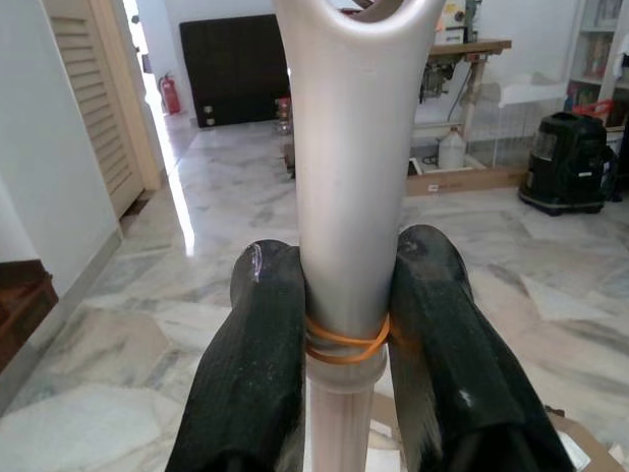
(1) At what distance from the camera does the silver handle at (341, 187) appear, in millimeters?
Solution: 73 millimeters
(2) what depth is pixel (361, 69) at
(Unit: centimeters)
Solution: 6.3 centimeters
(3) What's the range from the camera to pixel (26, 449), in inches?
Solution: 39.1 inches
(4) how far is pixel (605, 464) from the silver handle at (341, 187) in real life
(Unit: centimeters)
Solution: 103.2 centimeters
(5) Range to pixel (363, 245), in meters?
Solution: 0.080 meters
